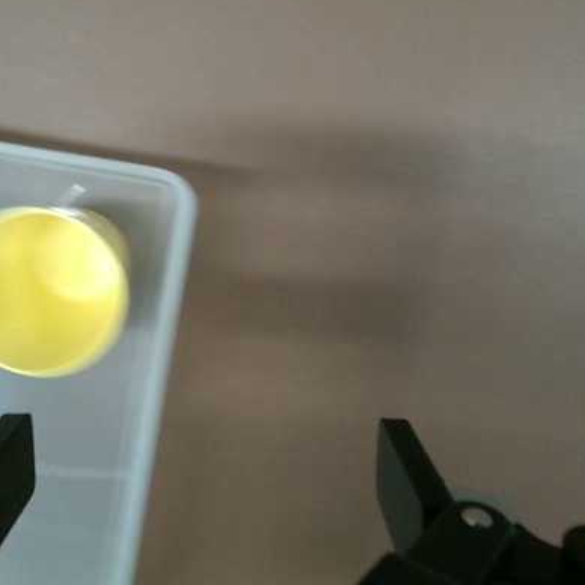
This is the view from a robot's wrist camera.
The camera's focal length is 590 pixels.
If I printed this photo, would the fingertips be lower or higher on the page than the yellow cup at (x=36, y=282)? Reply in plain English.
The fingertips are lower in the photo.
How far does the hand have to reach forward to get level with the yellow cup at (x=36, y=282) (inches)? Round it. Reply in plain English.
About 6 inches along the axis.
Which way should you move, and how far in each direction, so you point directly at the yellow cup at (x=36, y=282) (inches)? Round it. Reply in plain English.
Roughly 4 inches left and 1 inch up.
